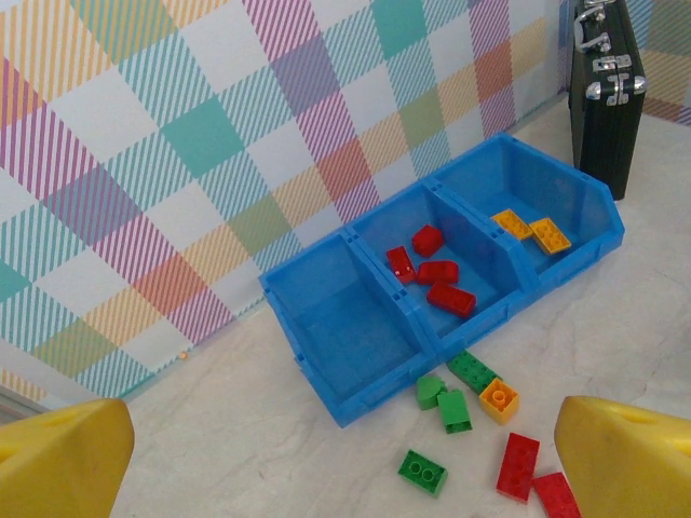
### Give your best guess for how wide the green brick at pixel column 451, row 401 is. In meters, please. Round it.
0.03

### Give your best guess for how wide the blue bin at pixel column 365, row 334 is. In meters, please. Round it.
0.25

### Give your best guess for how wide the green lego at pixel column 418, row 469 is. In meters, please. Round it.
0.03

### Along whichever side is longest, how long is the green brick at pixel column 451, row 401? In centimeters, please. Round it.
5

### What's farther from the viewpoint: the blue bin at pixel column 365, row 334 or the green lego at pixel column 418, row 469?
blue bin

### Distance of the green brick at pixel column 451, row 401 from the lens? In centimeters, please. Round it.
51

